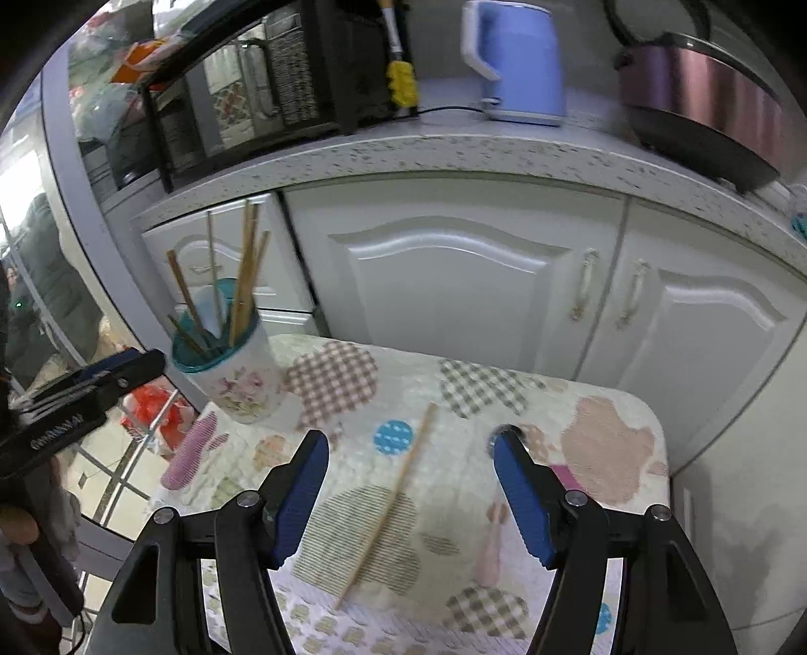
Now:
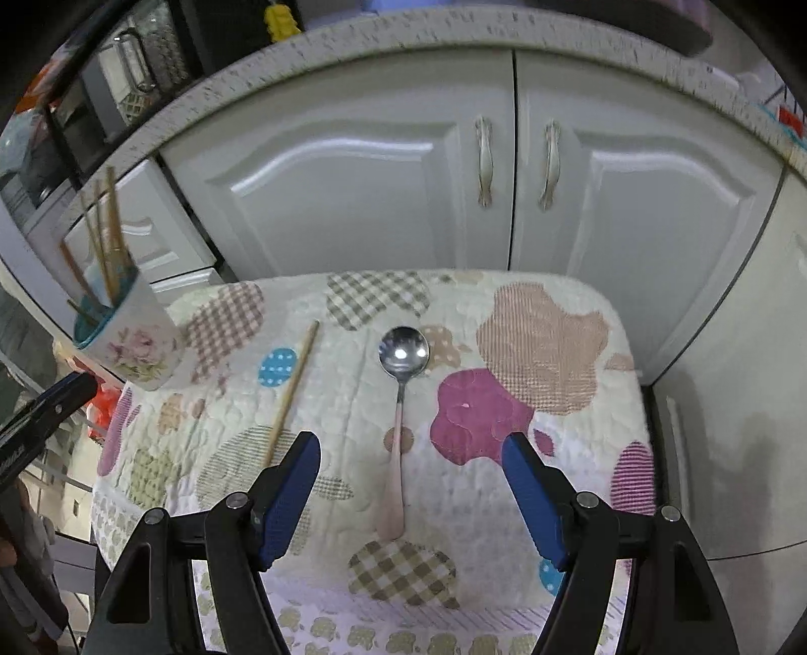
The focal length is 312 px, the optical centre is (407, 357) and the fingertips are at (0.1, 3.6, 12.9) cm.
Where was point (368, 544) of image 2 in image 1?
[465, 590]
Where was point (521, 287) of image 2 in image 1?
[595, 401]
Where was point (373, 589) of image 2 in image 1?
[464, 624]
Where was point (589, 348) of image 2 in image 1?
[638, 455]
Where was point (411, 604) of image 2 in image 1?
[490, 635]
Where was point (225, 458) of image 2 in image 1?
[336, 508]
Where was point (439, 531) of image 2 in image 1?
[520, 582]
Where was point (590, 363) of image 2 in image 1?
[637, 467]
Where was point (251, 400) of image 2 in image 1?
[366, 462]
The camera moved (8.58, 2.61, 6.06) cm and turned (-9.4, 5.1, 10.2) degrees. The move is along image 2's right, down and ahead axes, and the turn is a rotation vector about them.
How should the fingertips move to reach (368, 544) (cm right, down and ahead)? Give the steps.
In image 1: (465, 590)
Lens distortion: too large to triangulate
Depth ~ 17.7 cm
Right of the camera ~ -2.5 cm
Down from the camera ~ 12.3 cm
Offset = (right, down, depth) - fingertips = (-2.5, 12.3, 17.7) - (0.1, 3.6, 12.9) = (-2.6, 8.7, 4.8) cm
Between the fingers? no
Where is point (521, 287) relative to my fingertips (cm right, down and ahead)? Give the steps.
In image 1: (595, 401)
Lens distortion: too large to triangulate
Depth ~ 27.3 cm
Right of the camera ~ 10.7 cm
Down from the camera ~ -6.5 cm
Offset = (right, down, depth) - fingertips = (10.7, -6.5, 27.3) - (0.1, 3.6, 12.9) = (10.6, -10.1, 14.4) cm
Between the fingers? no
